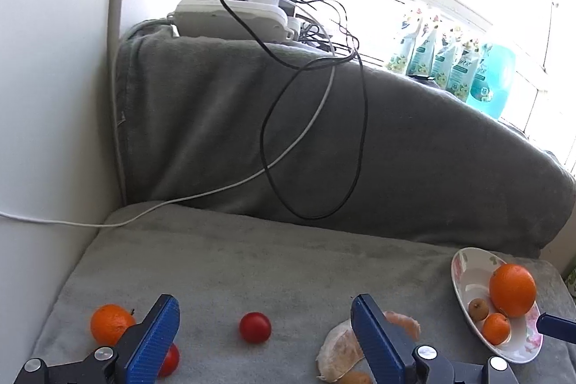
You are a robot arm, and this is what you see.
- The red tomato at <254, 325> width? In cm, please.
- Roughly 2.5cm.
